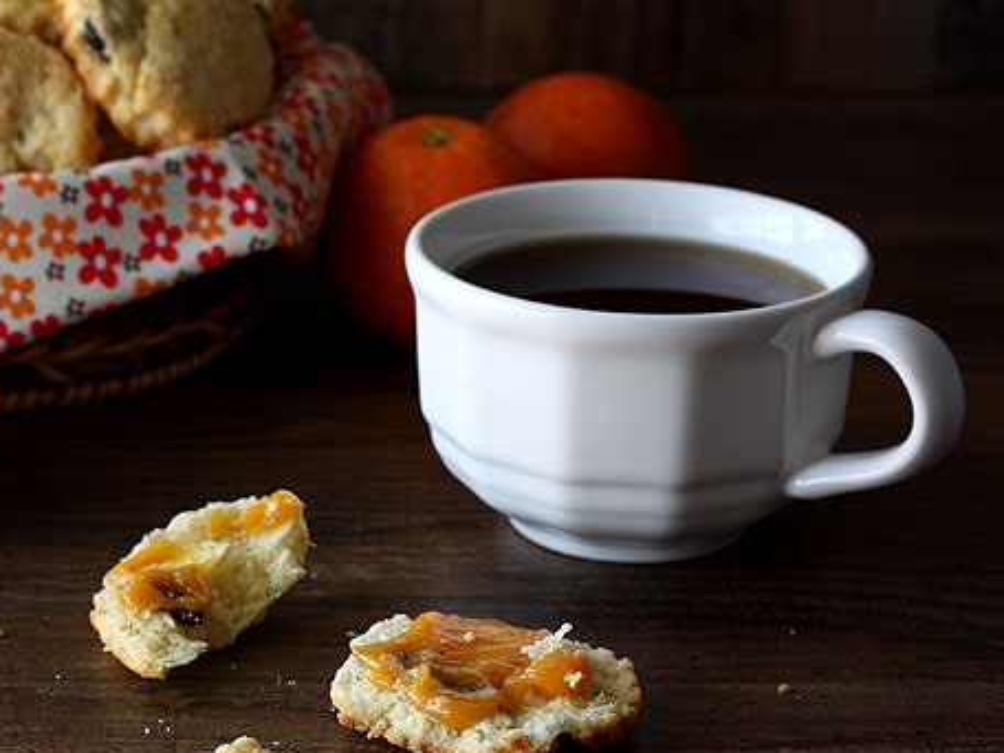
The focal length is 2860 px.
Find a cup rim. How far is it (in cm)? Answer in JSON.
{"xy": [657, 232], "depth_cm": 63.5}
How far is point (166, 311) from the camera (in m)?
0.70
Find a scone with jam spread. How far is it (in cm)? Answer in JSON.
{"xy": [483, 690], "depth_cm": 54.7}
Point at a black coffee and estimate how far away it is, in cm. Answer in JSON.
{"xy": [639, 274], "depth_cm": 62.3}
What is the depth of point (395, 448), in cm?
67.5
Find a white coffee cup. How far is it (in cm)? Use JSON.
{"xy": [657, 377], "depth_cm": 57.4}
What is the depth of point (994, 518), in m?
0.64
